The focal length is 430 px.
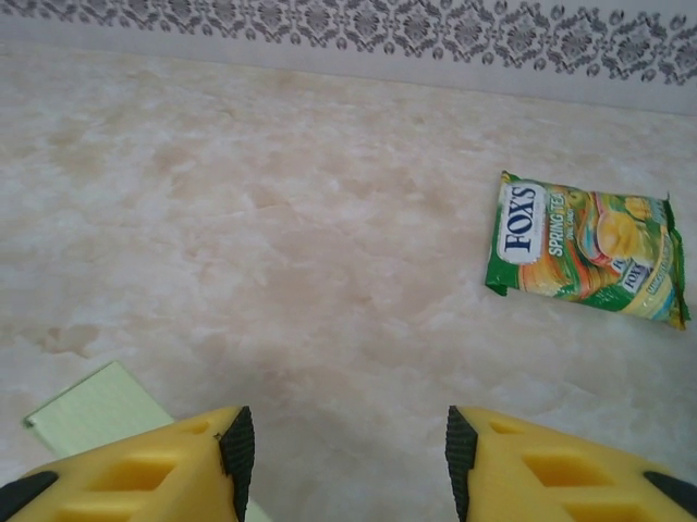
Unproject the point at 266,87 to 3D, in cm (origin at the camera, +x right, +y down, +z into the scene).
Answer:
(-10.4, -22.6, 54.0)

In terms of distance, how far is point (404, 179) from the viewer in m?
0.429

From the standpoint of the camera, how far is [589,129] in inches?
19.11

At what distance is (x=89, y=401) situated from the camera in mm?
178

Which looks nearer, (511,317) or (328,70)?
(511,317)

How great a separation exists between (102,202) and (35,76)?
30.1 centimetres

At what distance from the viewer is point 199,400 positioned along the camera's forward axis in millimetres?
285

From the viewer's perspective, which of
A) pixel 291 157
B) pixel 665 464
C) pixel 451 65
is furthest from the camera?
pixel 451 65

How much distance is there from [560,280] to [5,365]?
0.409 m

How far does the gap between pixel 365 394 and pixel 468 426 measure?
0.218 metres

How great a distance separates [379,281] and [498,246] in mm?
102

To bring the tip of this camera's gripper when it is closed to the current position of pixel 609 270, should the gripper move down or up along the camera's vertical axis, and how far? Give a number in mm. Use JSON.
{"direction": "up", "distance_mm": 32}

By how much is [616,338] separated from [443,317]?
0.421 ft

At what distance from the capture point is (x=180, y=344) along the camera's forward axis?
12.29 inches

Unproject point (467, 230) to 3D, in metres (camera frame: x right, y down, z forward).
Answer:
(0.107, -0.032, 0.385)

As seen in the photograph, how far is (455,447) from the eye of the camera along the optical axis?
0.287 feet

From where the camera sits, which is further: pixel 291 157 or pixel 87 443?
pixel 291 157

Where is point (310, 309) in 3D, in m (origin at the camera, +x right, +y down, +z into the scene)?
(-0.029, 0.034, 0.332)

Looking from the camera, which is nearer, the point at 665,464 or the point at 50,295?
the point at 665,464

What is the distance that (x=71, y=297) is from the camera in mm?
338

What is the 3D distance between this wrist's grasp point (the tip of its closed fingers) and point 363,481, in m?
0.187

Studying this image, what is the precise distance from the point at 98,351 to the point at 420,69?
0.467m

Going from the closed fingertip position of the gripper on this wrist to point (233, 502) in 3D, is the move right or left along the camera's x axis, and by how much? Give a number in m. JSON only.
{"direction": "left", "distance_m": 0.022}

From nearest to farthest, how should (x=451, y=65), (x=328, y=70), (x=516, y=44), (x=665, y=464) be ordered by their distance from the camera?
(x=665, y=464), (x=516, y=44), (x=451, y=65), (x=328, y=70)

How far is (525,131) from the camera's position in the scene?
0.482 m

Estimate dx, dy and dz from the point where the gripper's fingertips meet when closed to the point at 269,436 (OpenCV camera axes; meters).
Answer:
(-0.051, 0.073, 0.178)

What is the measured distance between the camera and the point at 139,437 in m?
0.075
